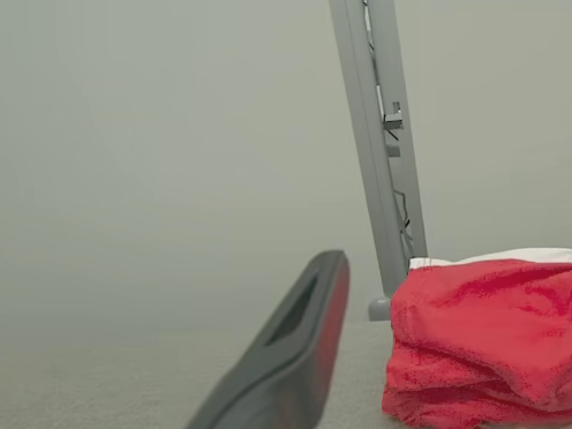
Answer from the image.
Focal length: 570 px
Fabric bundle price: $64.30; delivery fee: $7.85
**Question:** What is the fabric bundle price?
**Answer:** $64.30

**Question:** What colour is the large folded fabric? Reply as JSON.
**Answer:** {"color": "red"}

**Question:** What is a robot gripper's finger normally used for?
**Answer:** It is used for grasping and holding objects.

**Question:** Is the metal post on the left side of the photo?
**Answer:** No, it's right of centre.

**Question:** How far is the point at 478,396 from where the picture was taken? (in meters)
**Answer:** 0.294 m

